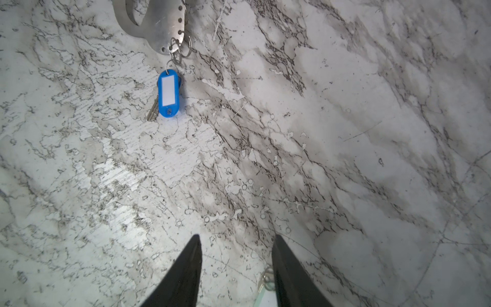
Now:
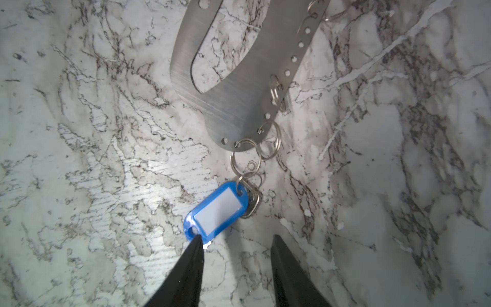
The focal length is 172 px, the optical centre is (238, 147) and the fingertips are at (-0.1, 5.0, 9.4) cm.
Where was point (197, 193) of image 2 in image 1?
[145, 81]
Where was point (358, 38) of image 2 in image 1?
out of view
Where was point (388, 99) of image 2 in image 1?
out of view
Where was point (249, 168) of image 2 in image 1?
[174, 57]
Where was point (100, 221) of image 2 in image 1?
[84, 119]
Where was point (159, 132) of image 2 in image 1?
[110, 53]
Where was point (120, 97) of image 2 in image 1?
[78, 40]
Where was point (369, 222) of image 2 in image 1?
[253, 65]
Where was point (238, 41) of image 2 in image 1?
out of view
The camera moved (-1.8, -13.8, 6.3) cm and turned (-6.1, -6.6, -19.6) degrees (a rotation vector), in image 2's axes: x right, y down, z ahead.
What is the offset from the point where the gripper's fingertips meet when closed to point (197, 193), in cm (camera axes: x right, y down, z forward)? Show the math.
Same point in image 1: (145, 81)
Lens distortion: small
Without the rotation = (145, 81) rotated by (6.1, 6.6, 19.6) degrees = (195, 38)
Disparity in y = 38 - 193 = -155 px
Pixels from centre = 38 - 147 = -109 px
Depth = (focal length * move down - pixels from centre * move ahead) / disparity = (172 * (-13.8) - (-109) * 6.3) / (-155) = (-2373.6 - (-686.7)) / (-155) = -1686.9 / (-155) = 10.9 cm
Right of the camera: about -2.5 cm
Down from the camera: about 2.7 cm
From the fingertips = (right, down, depth) - fingertips = (-2.5, 2.7, 10.9) - (-0.1, 5.0, 9.4) = (-2.4, -2.3, 1.5) cm
Would closing now pinch that exact spot? no
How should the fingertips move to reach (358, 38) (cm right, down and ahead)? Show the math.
Same point in image 1: out of view, so can't triangulate
Estimated depth: about 11.6 cm
Right of the camera: about 8.2 cm
Down from the camera: about -6.9 cm
From the fingertips = (right, down, depth) - fingertips = (8.2, -6.9, 11.6) - (-0.1, 5.0, 9.4) = (8.3, -11.9, 2.2) cm
Would closing now pinch that exact spot? no
